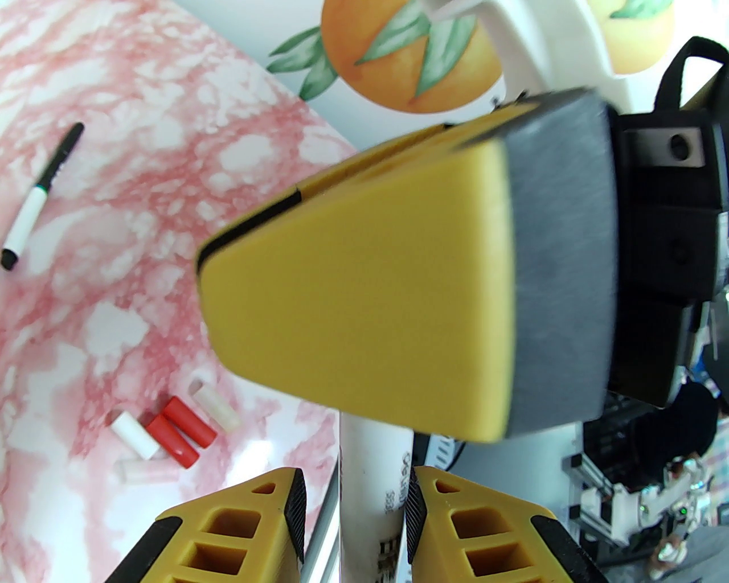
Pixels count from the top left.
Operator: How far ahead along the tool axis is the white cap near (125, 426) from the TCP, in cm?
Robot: 7.7 centimetres
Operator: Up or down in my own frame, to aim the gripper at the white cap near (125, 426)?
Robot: down
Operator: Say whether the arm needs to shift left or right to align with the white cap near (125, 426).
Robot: left
